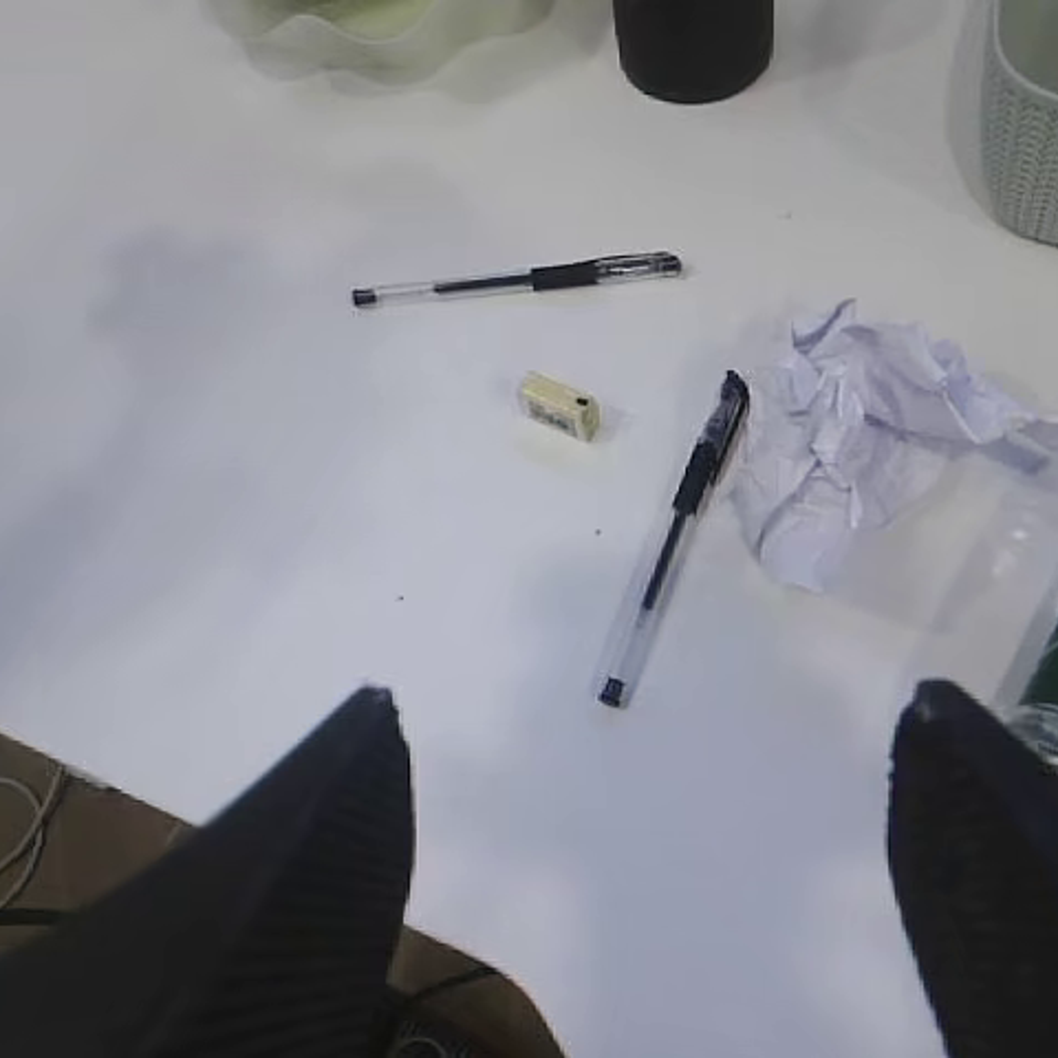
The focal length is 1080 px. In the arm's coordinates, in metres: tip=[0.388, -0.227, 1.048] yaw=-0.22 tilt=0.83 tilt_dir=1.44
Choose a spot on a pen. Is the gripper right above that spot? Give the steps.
Pen: at (638, 629)
Where the gripper would land: (715, 869)
Offset right in the image ≈ -0.026 m
Offset up in the image ≈ 0.087 m
Image right, in the arm's axes = (cos(yaw), sin(yaw)) = (cos(-0.22), sin(-0.22)) = (0.976, -0.218)
Image up, in the arm's axes = (-sin(yaw), cos(yaw)) = (0.218, 0.976)
Move = offset right × image right + offset up × image up = -0.026 × (0.976, -0.218) + 0.087 × (0.218, 0.976) = (-0.006, 0.091) m
Target = tip + move = (0.388, -0.227) + (-0.006, 0.091) = (0.382, -0.136) m
Distance to move = √((-0.006)² + 0.091²) = 0.091 m
Lined up (within 0.02 m)? 0.091 ≥ 0.02, so no
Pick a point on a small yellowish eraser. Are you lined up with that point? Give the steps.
Small yellowish eraser: at (549, 402)
Where the gripper would land: (715, 869)
Offset right in the image ≈ -0.060 m
Offset up in the image ≈ 0.181 m
Image right, in the arm's axes = (cos(yaw), sin(yaw)) = (cos(-0.22), sin(-0.22)) = (0.976, -0.218)
Image up, in the arm's axes = (-sin(yaw), cos(yaw)) = (0.218, 0.976)
Move = offset right × image right + offset up × image up = -0.060 × (0.976, -0.218) + 0.181 × (0.218, 0.976) = (-0.019, 0.190) m
Target = tip + move = (0.388, -0.227) + (-0.019, 0.190) = (0.369, -0.037) m
Distance to move = √((-0.019)² + 0.190²) = 0.191 m
Lined up (within 0.02 m)? 0.191 ≥ 0.02, so no
